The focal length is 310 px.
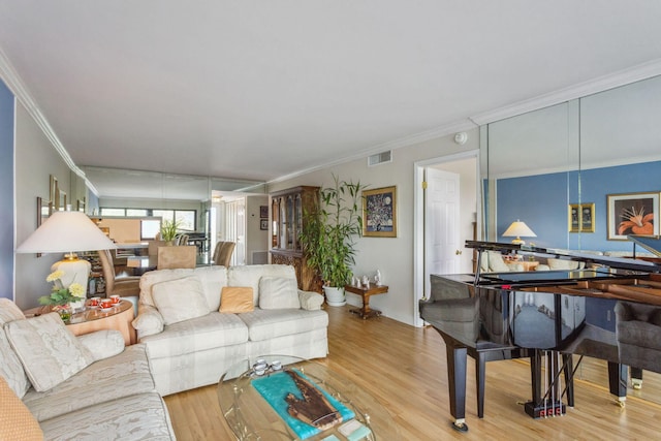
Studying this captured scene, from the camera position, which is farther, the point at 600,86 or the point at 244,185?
the point at 244,185

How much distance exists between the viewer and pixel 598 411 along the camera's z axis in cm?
225

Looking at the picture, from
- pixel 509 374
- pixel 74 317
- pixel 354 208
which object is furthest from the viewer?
pixel 354 208

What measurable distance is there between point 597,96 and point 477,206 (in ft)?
4.58

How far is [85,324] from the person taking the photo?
7.16 ft

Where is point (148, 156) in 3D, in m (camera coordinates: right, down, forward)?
(-3.11, -1.09, 5.34)

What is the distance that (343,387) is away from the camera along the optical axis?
73.5 inches

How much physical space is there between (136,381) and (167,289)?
118cm

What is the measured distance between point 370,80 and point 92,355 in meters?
2.78

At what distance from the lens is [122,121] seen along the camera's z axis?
3547 millimetres

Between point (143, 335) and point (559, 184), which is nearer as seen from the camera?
point (143, 335)

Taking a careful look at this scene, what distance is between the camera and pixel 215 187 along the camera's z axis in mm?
7543

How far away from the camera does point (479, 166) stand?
11.5 feet

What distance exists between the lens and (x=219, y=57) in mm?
2184

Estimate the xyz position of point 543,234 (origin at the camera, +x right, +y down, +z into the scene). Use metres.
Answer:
(2.07, 0.14, 3.04)

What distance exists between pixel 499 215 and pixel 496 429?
6.76ft

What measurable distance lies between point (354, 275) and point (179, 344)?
3.26m

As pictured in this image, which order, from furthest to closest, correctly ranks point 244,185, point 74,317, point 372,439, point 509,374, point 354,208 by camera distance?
point 244,185
point 354,208
point 509,374
point 74,317
point 372,439

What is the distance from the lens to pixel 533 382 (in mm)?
2180

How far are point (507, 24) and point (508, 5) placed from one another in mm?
181

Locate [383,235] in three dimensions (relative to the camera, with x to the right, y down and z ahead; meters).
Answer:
(0.80, 0.23, 4.74)

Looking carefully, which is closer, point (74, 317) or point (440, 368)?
point (74, 317)

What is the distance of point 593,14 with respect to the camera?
5.75ft
